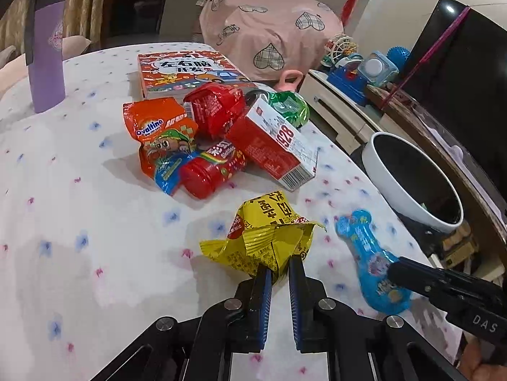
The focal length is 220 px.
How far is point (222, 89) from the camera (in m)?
0.21
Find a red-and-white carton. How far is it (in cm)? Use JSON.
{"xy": [274, 145], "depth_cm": 18.3}
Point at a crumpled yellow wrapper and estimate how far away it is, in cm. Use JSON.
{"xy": [263, 236], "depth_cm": 10.9}
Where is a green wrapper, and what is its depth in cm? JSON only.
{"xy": [289, 107], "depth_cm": 27.7}
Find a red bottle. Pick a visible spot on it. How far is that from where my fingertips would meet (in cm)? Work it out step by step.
Where the fingertips would meet: pixel (277, 263), depth ≈ 13.1 cm
Red bottle: pixel (213, 170), depth ≈ 16.8 cm
Ahead = object depth − fingertip depth = 16.8 − 13.1 = 3.7 cm
Right of the fingertips ≈ -5.0 cm
Down from the fingertips ≈ -6.1 cm
Distance = √(ahead² + right² + down²) = √(3.7² + (-5.0)² + (-6.1)²) = 8.7 cm
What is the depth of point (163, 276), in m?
0.13
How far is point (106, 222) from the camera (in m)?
0.13
